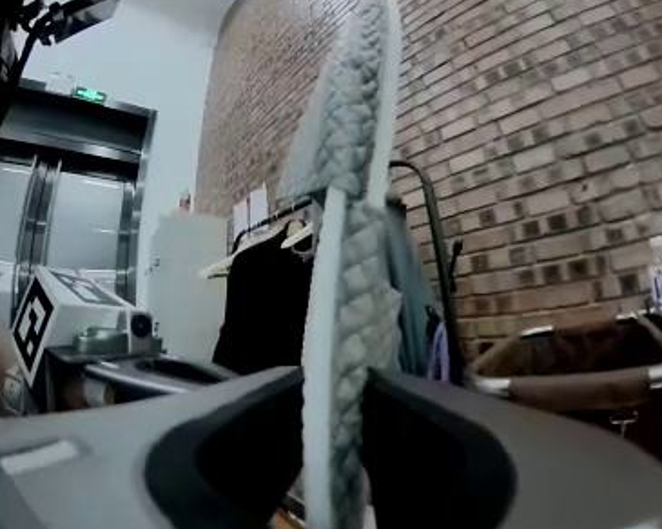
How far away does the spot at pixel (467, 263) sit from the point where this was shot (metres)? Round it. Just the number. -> 0.7
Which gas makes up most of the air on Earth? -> Nitrogen.
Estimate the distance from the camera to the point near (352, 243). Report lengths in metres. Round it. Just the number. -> 0.1
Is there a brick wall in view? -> Yes, a brick wall rises behind the clothes.
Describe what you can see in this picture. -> A pale, textured item stands upright close to the camera between dark openings in grey parts, with hanging clothes, a brown fabric bin, a brick wall and glass doors behind it.
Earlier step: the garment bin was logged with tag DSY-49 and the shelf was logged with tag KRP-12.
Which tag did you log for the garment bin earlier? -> The garment bin was logged with tag DSY-49.
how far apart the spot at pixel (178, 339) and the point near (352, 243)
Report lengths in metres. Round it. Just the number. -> 1.9
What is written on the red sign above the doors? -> The sign above the doors is green, not red, and its writing is too small to read clearly.
